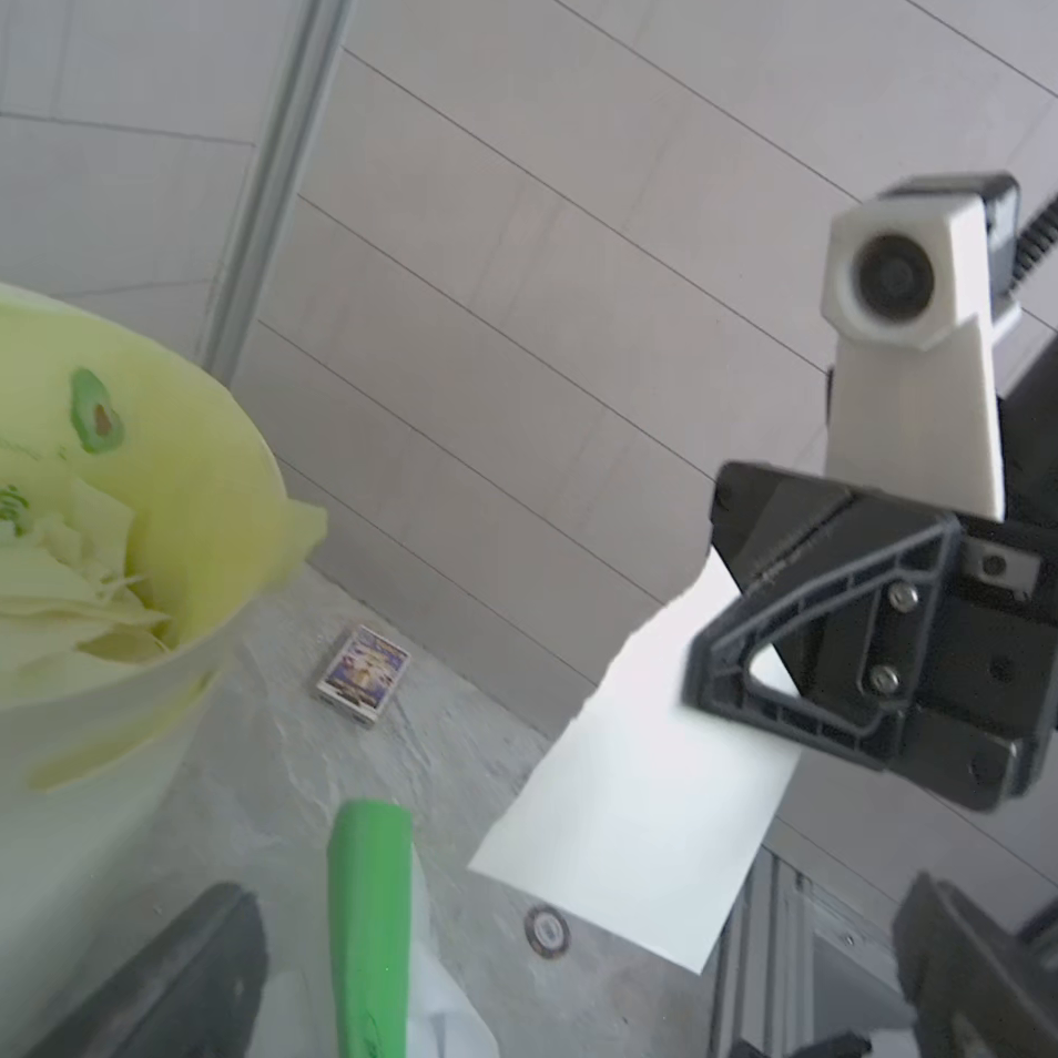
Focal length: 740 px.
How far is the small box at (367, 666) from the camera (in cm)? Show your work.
Real size: about 7.6 cm
Opposite edges: (343, 708), (384, 638)
Size in the image = sqrt((384 - 343)^2 + (708 - 638)^2) = 81 px
Depth = focal length * real size / size in the image = 740 * 7.6 / 81 = 69.4 cm
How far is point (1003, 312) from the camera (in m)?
0.208
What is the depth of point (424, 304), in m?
0.721
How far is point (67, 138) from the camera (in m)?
0.498
